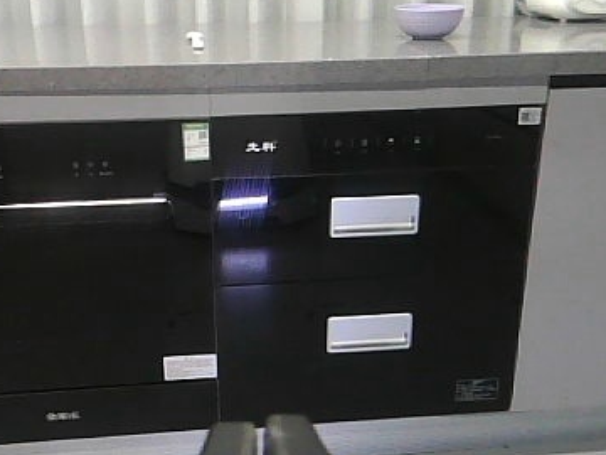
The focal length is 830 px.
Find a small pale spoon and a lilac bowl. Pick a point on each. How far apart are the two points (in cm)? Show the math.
Small pale spoon: pixel (196, 37), depth ≈ 158.6 cm
Lilac bowl: pixel (428, 19), depth ≈ 155.3 cm
Difference across the image ≈ 43.5 cm
Depth difference = 158.6 - 155.3 = 3.3 cm
Distance = √(difference across the image² + depth difference²) = √(43.5² + 3.3²) = 43.6 cm
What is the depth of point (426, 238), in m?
1.536
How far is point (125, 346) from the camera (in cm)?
154.6
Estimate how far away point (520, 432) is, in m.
1.736
